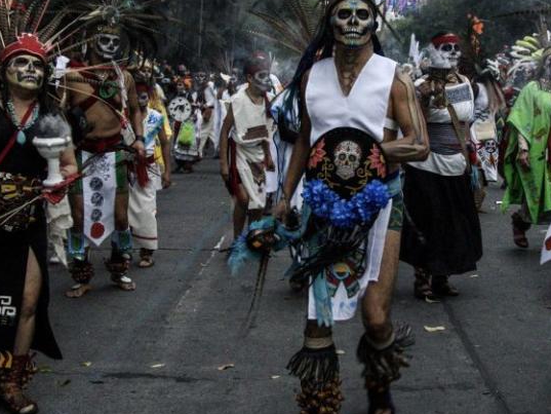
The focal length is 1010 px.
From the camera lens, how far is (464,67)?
9762 mm

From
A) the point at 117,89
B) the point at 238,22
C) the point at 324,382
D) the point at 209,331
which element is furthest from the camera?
the point at 238,22

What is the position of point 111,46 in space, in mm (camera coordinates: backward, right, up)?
(-7737, -1248, 1221)

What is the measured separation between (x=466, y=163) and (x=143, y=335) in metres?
2.92

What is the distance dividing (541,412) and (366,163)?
1.56m

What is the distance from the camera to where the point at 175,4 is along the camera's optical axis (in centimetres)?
2622

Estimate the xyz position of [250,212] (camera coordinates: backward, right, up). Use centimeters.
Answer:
(-907, -22, -4)

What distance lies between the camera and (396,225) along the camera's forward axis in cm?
471

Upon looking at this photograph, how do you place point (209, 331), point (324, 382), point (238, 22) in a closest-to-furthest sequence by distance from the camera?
point (324, 382)
point (209, 331)
point (238, 22)

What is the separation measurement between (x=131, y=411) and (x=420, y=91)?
3.76 metres

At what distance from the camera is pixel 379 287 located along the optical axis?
465 centimetres

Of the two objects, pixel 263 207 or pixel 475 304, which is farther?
pixel 263 207

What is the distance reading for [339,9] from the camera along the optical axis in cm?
469

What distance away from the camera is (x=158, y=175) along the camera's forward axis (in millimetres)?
9279

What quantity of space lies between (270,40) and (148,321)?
240 centimetres

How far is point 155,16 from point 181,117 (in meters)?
10.5

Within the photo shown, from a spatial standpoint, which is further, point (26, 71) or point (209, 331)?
point (209, 331)

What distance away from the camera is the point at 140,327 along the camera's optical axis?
22.5 ft

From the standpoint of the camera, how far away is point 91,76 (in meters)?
7.63

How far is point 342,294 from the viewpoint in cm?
466

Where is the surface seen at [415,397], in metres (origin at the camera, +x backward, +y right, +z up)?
(-5.23, 0.72, -0.98)

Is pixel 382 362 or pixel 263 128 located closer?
pixel 382 362

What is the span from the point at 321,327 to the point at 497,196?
10.3m
